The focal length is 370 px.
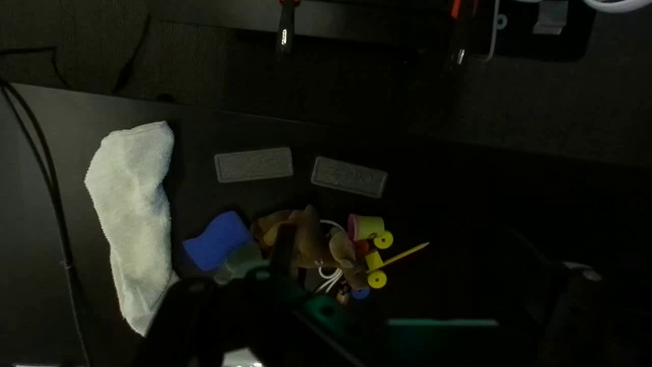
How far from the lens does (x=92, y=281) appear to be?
2.280 feet

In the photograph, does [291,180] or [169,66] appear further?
[169,66]

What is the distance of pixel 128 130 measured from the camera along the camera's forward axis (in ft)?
1.946

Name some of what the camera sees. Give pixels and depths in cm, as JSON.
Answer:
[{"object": "cloth", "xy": [137, 219], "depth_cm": 63.9}]

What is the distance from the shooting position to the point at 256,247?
25.98 inches

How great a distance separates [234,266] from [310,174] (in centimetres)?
21.2

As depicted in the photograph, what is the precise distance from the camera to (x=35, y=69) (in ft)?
4.210

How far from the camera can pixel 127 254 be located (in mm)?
656

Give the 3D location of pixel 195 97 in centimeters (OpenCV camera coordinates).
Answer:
(-47.1, -31.4, 133.5)

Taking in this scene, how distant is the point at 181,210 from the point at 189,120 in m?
0.162

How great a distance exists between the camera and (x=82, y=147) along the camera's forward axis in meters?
0.617

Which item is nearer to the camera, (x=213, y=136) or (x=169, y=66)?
(x=213, y=136)

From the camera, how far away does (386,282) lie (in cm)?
71.8

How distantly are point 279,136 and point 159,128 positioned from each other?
0.616 feet

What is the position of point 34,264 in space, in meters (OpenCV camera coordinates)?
(-0.530, 0.144, 0.678)

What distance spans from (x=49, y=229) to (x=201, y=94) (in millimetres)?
786

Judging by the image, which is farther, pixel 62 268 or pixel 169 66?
pixel 169 66

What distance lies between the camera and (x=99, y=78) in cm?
129.9
